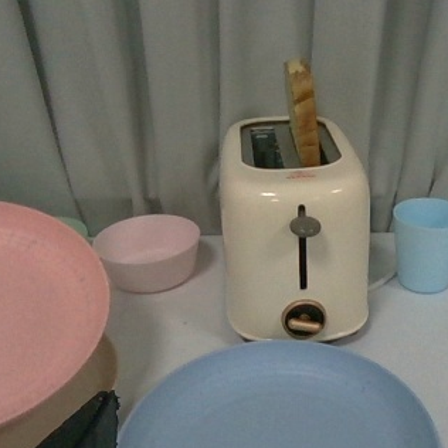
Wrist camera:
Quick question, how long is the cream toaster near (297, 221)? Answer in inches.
Estimated 7.5 inches.
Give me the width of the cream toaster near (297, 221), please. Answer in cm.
Around 12.6 centimetres across.
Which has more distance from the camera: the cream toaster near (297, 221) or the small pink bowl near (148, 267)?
The small pink bowl, by depth.
